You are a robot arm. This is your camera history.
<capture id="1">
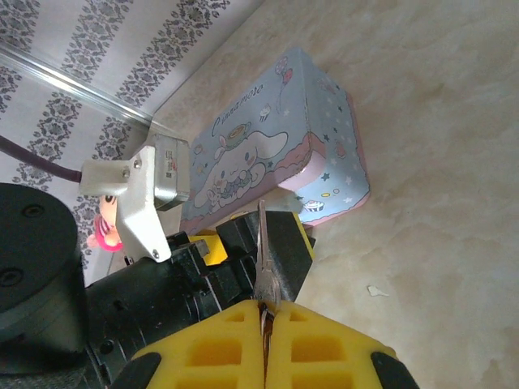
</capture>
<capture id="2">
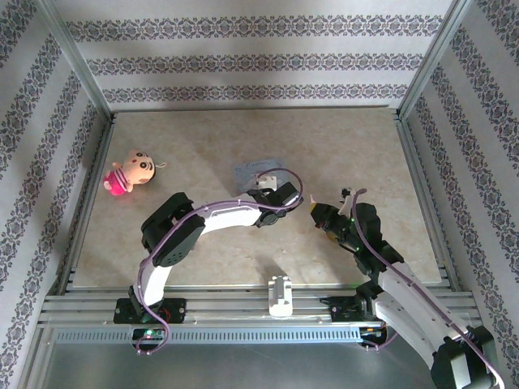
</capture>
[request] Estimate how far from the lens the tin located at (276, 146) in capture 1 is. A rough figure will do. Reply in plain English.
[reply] 239 mm.
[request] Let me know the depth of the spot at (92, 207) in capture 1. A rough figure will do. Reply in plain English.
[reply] That's 795 mm.
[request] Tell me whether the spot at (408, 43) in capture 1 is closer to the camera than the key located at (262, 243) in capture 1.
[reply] nope
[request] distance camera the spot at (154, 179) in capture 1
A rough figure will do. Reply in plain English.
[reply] It's roughly 186 mm from the lens.
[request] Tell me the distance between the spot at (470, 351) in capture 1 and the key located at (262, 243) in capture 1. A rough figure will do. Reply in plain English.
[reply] It comes to 148 mm.
